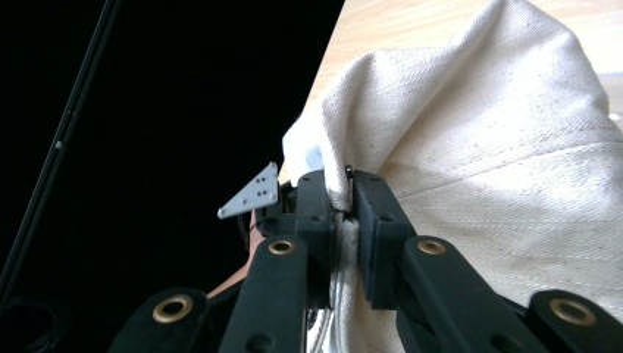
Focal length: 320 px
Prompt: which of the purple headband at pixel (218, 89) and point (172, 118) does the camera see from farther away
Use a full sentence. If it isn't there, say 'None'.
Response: None

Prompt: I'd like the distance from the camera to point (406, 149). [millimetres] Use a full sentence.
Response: The depth of point (406, 149) is 170 mm.

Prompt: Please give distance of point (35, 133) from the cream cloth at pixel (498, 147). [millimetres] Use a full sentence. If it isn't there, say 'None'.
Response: The distance of point (35, 133) from the cream cloth at pixel (498, 147) is about 1199 mm.

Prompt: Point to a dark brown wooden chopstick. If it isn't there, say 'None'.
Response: None

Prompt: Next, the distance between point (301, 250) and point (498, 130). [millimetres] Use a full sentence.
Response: The 3D distance between point (301, 250) and point (498, 130) comes to 148 mm.

